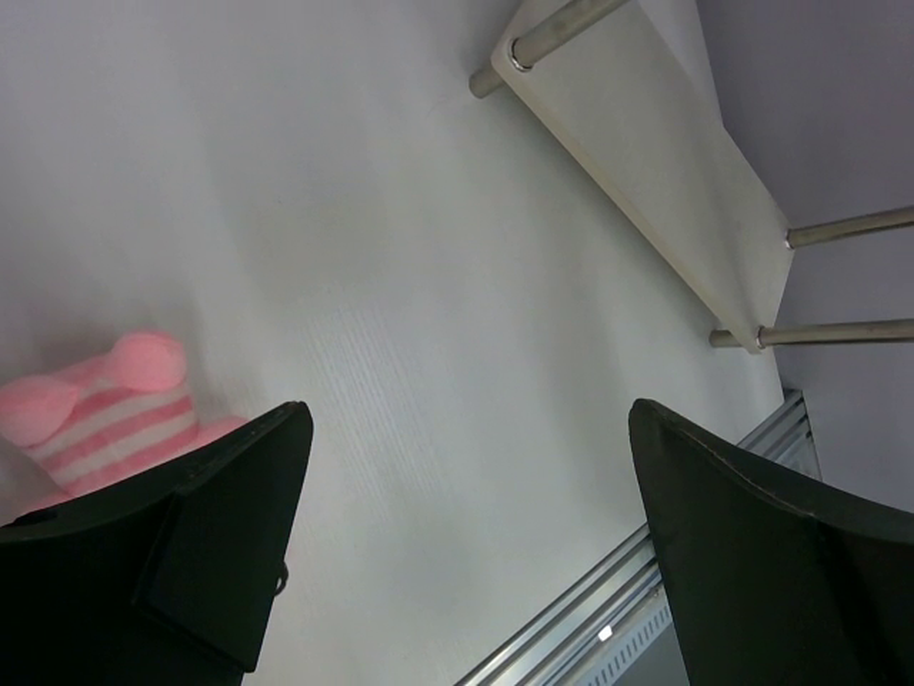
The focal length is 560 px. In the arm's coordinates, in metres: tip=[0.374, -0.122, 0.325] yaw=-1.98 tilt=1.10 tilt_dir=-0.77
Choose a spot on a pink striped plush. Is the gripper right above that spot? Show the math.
Pink striped plush: pixel (100, 415)
Where the gripper would land: (233, 411)
Offset right in the picture ≈ -0.083 m
Offset up in the picture ≈ -0.002 m
Picture right, in the arm's axes = (cos(yaw), sin(yaw)) = (cos(-1.98), sin(-1.98)) = (-0.398, -0.917)
Picture up, in the arm's axes = (-sin(yaw), cos(yaw)) = (0.917, -0.398)
Move = offset right × picture right + offset up × picture up = -0.083 × (-0.398, -0.917) + (-0.002) × (0.917, -0.398) = (0.031, 0.077) m
Target = tip + move = (0.374, -0.122) + (0.031, 0.077) = (0.405, -0.045) m
Distance to move = √(0.031² + 0.077²) = 0.083 m
Lined up (within 0.02 m)? 0.083 ≥ 0.02, so no
